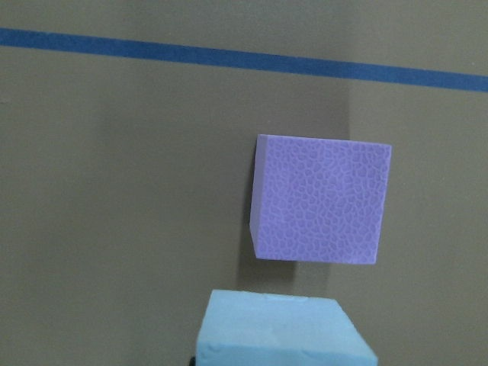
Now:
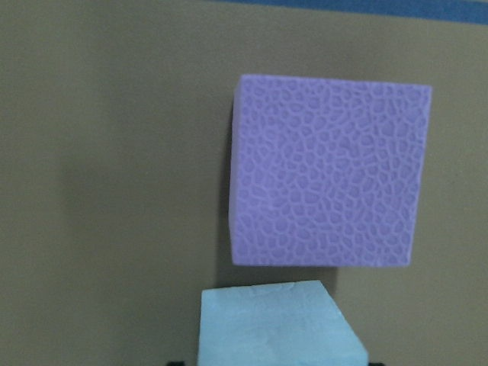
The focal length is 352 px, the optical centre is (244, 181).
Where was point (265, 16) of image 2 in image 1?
[282, 80]
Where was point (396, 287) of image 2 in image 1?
[375, 284]
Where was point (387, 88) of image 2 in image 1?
[362, 146]
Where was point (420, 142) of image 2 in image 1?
[383, 181]
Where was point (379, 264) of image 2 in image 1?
[354, 262]
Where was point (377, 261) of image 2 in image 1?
[353, 260]
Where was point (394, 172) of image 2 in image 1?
[366, 201]
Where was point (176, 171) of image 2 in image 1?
[212, 189]
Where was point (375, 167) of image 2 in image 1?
[353, 197]
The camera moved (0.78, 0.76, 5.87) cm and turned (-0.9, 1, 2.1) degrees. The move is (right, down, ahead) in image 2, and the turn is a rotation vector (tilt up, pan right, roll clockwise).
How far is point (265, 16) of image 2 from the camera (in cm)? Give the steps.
Same point in image 1: (282, 80)
Lens distortion: small
Corrected for the turn = (282, 80) rotated by (0.9, -1, -2.1) degrees = (272, 73)
Disparity in y = 73 - 16 = 57 px
Pixels from centre = 73 - 181 = -108 px
Depth = (focal length * move down - pixels from centre * move ahead) / disparity = (352 * 0.76 - (-108) * 5.87) / 57 = (267.52 - (-633.96)) / 57 = 901.48 / 57 = 15.8 cm
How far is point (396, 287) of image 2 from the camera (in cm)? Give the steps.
Same point in image 1: (375, 284)
Lens distortion: small
Corrected for the turn = (375, 284) rotated by (0.9, -1, -2.1) degrees = (371, 273)
Disparity in x = 371 - 396 = -25 px
Pixels from centre = 371 - 244 = 127 px
Depth = (focal length * move right - pixels from centre * move ahead) / disparity = (352 * 0.78 - 127 * 5.87) / (-25) = (274.56 - 745.49) / (-25) = -470.93 / (-25) = 18.8 cm
